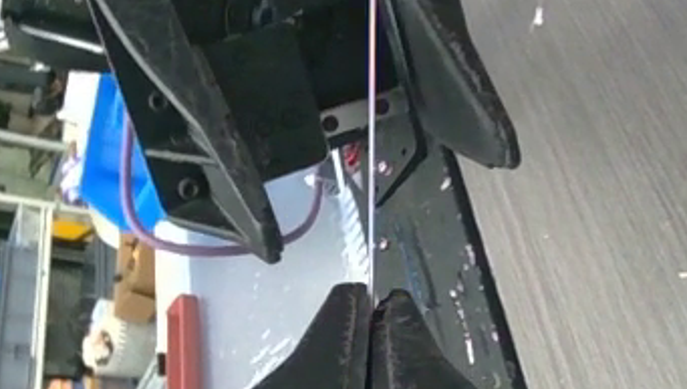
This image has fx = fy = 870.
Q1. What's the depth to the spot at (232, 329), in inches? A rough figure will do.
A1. 34 in

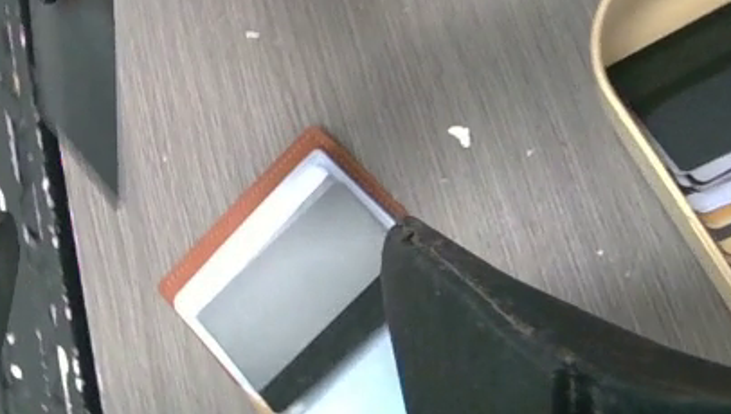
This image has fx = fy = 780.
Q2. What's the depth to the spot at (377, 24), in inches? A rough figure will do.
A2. 13 in

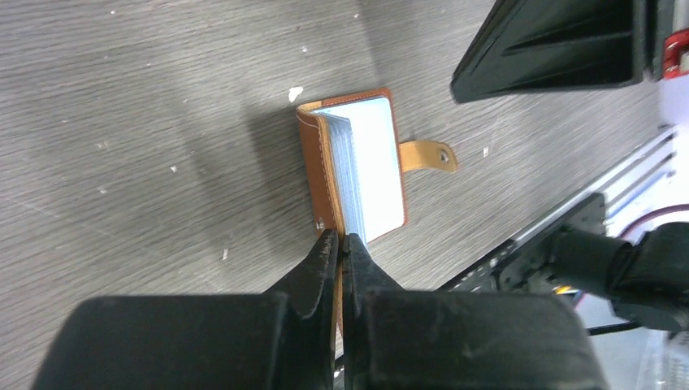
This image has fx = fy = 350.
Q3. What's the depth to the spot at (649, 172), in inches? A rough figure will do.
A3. 19 in

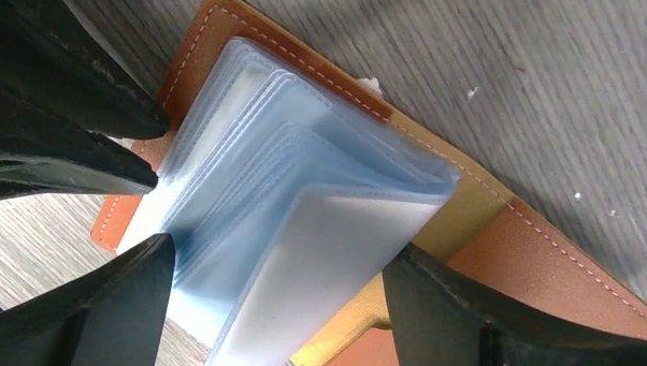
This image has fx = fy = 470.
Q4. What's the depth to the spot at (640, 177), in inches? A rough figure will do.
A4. 5 in

